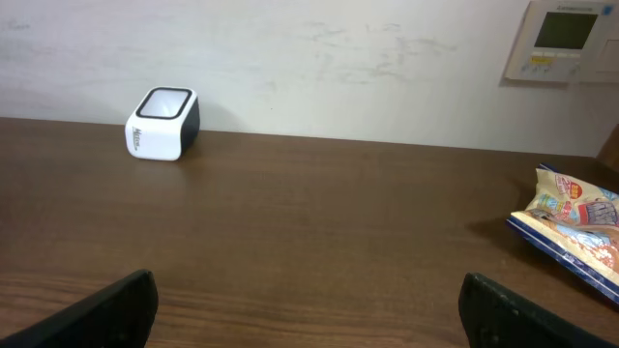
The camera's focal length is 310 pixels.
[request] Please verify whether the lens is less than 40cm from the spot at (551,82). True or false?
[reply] False
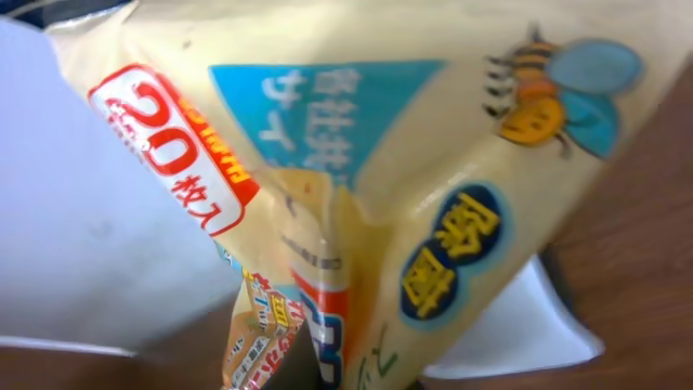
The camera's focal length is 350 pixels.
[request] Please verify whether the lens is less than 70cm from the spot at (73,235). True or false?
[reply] True
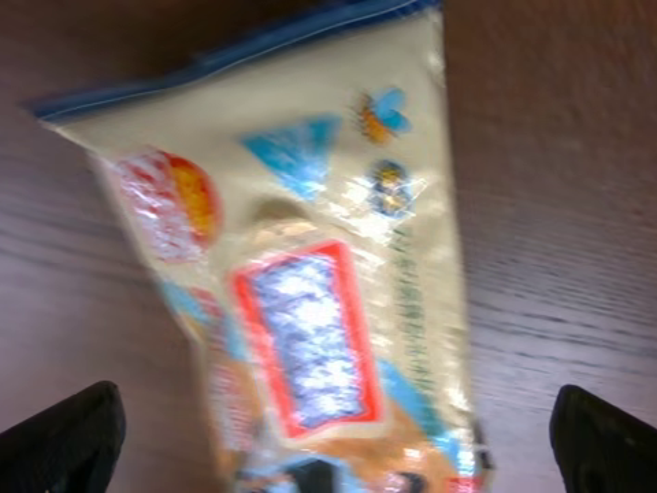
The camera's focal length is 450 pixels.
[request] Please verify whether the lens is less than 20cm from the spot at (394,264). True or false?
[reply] True
